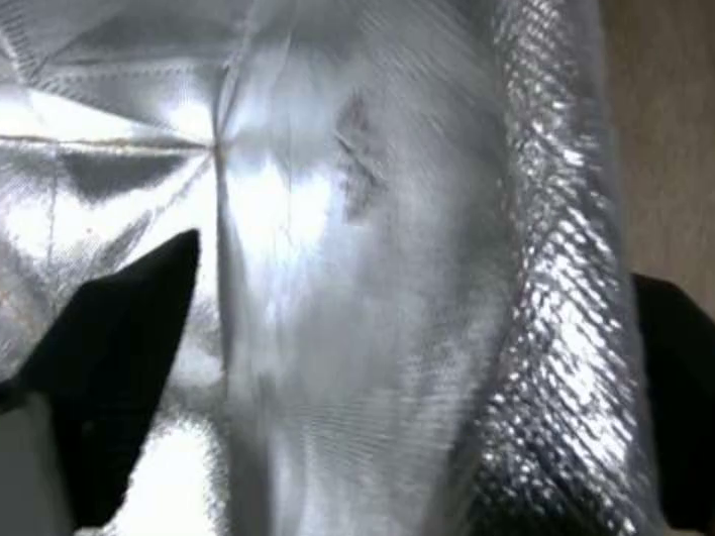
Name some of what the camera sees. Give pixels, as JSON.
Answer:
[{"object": "bag", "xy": [406, 203]}]

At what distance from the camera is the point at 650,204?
46.6 cm

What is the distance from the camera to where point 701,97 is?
1.739ft

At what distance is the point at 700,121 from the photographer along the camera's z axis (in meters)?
0.522

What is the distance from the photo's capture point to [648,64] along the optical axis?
507mm

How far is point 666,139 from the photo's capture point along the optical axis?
0.493 metres

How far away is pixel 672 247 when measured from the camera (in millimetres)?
466

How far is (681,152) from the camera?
49.8 cm
